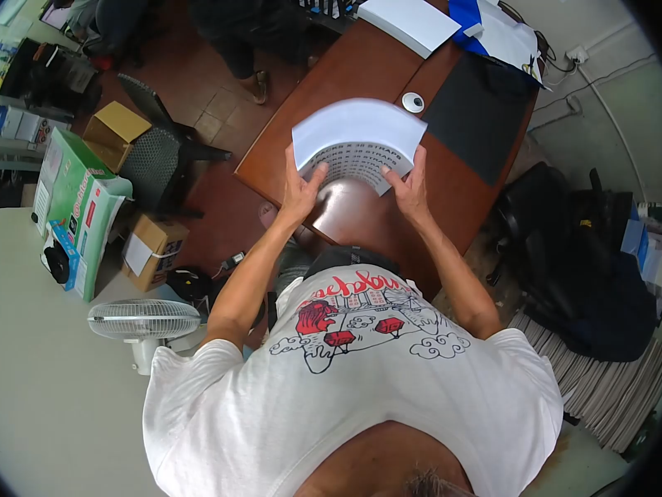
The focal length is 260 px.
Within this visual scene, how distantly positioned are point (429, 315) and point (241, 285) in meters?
0.295

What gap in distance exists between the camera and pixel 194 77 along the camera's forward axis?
125.3cm

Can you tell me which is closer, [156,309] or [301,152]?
[301,152]

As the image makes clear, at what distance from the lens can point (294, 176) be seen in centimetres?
42.0

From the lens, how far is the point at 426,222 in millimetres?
439

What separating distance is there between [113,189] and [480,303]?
4.165 feet

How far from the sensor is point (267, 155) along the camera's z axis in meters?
0.658

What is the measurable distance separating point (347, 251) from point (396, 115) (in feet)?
1.118

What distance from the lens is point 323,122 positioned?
339mm

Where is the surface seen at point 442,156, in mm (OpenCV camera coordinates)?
(326, -262, 652)

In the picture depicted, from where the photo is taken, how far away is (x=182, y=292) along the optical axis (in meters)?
1.355

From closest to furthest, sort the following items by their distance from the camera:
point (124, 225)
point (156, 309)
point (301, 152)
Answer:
point (301, 152)
point (156, 309)
point (124, 225)

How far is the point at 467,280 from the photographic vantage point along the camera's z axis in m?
0.416

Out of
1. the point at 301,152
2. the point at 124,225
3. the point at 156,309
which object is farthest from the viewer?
the point at 124,225

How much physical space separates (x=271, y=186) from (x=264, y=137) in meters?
0.151

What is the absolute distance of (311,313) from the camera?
0.323 metres

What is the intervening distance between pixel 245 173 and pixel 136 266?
3.761 feet

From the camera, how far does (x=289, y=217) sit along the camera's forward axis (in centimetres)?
43.6

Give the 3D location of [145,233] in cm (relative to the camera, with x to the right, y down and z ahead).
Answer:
(-105.9, -7.8, 117.4)

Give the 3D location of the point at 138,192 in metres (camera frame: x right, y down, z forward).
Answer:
(-0.977, -0.282, 1.001)

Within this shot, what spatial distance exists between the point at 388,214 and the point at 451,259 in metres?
0.284
